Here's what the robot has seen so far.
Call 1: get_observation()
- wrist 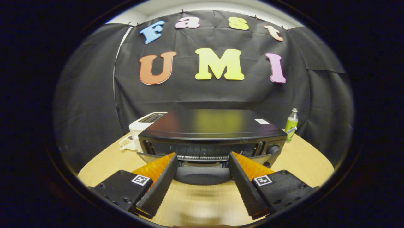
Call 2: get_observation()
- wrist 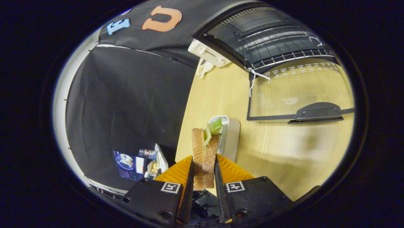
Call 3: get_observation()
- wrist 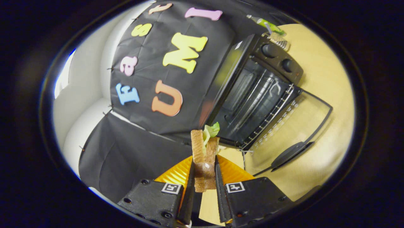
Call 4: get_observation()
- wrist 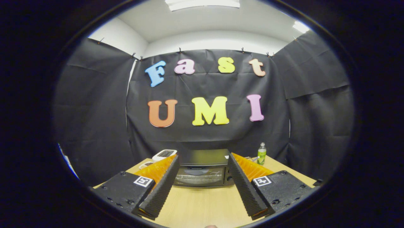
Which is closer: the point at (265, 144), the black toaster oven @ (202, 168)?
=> the black toaster oven @ (202, 168)
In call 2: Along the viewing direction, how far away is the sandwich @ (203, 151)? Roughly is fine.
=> 12 centimeters
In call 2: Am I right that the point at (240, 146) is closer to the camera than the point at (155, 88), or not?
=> yes
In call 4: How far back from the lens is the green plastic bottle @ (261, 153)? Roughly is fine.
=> 60 centimeters
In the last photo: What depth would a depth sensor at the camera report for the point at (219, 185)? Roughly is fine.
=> 42 centimeters
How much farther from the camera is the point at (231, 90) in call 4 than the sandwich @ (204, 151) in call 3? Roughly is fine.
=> 94 centimeters
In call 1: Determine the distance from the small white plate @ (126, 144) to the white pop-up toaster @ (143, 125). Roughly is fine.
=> 24 centimeters
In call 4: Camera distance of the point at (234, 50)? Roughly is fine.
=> 112 centimeters
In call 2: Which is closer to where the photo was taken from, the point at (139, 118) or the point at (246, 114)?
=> the point at (246, 114)
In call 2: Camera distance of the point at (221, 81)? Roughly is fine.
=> 36 centimeters
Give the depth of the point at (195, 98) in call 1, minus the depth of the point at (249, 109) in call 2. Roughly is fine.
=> 47 centimeters
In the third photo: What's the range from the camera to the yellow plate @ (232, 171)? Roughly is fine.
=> 9 centimeters
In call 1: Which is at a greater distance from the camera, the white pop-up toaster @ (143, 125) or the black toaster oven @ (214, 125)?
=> the white pop-up toaster
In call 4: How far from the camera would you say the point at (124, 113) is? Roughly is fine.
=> 92 centimeters
